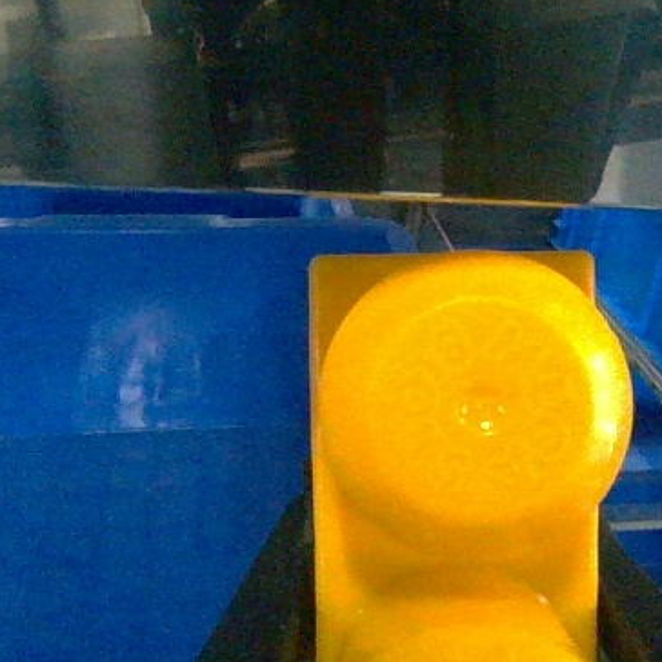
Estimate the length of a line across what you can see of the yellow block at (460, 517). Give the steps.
Actual span ≈ 2.8 cm
Opposite edges: (312, 518), (598, 517)
Span in pixels = √((598 - 312)² + (518 - 517)²) = 286 px
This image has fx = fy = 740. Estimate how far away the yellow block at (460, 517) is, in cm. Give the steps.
Distance from the camera = focal length × actual span / span in pixels = 740 × 2.8 / 286 = 7.2 cm
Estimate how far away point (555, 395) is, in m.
0.065
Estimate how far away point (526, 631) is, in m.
0.068
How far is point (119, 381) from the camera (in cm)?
52.6
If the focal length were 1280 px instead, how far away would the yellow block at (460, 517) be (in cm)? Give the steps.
Distance from the camera = focal length × actual span / span in pixels = 1280 × 2.8 / 286 = 12.5 cm
